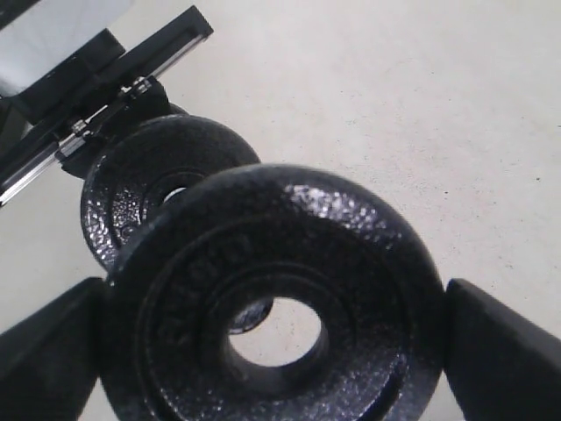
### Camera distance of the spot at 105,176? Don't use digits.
eight inches

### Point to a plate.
289,307

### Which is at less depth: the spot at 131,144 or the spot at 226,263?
the spot at 226,263

